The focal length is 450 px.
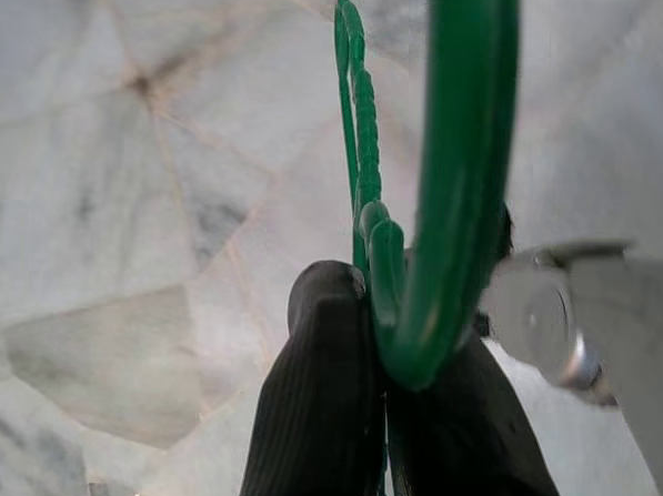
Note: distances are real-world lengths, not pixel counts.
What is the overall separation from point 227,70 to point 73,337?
1.594 ft

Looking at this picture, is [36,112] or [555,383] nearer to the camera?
[555,383]

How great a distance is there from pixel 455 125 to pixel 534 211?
55.8cm

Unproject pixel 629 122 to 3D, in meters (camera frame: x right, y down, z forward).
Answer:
(0.374, -0.158, 0.552)

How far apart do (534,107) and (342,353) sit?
602 mm

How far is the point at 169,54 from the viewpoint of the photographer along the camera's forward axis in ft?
2.109

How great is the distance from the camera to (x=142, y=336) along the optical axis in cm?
70.2

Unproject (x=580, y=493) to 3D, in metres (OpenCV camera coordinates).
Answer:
(0.345, 0.340, 0.605)

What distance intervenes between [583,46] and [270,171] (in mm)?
436

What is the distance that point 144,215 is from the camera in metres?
0.667

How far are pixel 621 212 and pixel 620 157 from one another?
0.230 feet

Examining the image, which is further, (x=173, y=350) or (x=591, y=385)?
(x=173, y=350)

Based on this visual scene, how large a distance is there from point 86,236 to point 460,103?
0.731 metres

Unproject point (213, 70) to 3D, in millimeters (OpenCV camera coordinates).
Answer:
(-165, -249, 631)

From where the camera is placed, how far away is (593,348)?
0.749ft

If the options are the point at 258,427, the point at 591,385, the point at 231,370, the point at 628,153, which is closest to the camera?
the point at 258,427

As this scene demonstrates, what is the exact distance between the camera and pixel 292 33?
0.610m

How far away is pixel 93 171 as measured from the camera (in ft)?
2.248

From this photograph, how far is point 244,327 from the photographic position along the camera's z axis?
67.2cm

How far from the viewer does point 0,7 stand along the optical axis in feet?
2.559

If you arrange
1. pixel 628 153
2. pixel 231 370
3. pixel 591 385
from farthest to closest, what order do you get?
pixel 231 370 → pixel 628 153 → pixel 591 385

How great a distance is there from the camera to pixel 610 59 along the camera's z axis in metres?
0.554

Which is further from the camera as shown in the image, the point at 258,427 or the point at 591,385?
the point at 591,385
